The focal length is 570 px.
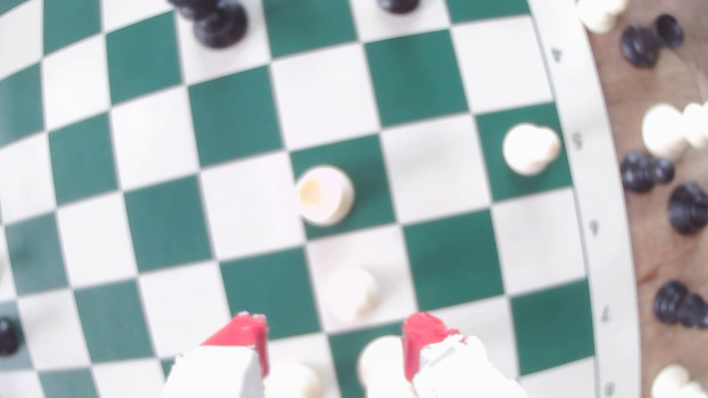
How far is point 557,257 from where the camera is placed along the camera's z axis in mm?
215

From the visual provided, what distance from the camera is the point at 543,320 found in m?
0.215

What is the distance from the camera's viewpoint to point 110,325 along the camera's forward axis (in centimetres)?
22.0

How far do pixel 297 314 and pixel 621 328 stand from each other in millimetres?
138

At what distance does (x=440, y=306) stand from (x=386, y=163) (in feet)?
0.194

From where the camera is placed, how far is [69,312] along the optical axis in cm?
22.0

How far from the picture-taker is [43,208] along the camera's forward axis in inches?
8.68

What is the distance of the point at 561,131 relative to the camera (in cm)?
21.5

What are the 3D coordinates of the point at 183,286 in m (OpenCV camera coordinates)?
(-0.069, 0.035, 0.219)

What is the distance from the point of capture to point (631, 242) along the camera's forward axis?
0.706 ft

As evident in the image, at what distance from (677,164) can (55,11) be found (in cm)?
29.6

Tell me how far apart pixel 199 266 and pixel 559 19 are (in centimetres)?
18.1

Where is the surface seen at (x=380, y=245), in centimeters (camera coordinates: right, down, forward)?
(1.0, 1.8, 21.7)

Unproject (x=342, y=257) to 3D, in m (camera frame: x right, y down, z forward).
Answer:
(-0.004, 0.023, 0.217)

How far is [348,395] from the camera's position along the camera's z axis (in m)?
0.217

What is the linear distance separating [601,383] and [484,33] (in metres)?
0.157

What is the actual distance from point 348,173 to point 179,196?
6.8 cm

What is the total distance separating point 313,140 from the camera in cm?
21.8
